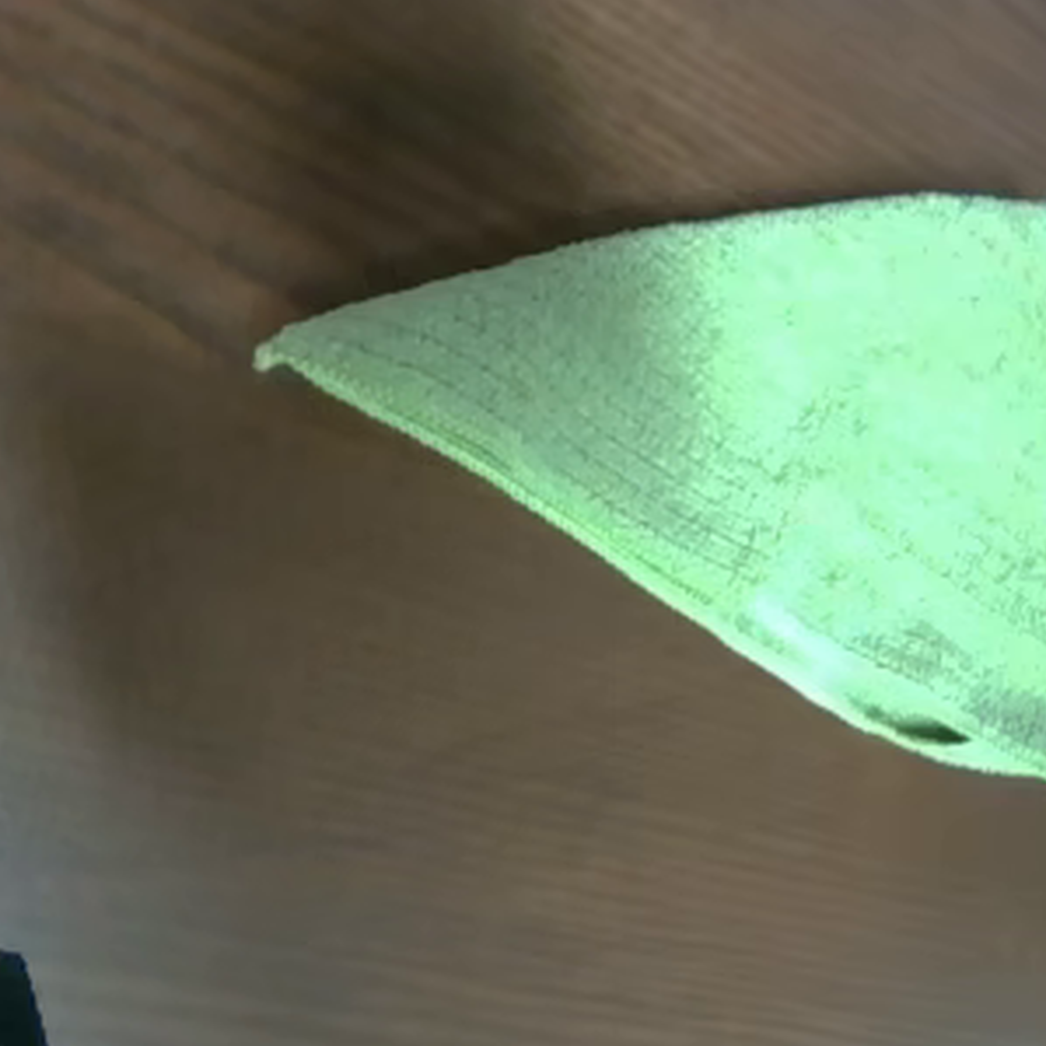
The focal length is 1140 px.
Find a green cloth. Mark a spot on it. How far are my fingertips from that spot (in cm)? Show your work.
Where the fingertips would meet: pixel (530, 1000), depth ≈ 9.5 cm
Green cloth: pixel (855, 414), depth ≈ 32.1 cm
Forward = object depth − fingertip depth = 32.1 − 9.5 = 22.6 cm
Right of the fingertips ≈ 9.0 cm
Down from the fingertips ≈ -8.6 cm
Distance = √(forward² + right² + down²) = √(22.6² + 9.0² + (-8.6)²) = 25.8 cm
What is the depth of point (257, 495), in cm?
25.2
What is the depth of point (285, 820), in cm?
25.3
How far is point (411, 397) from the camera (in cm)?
26.2
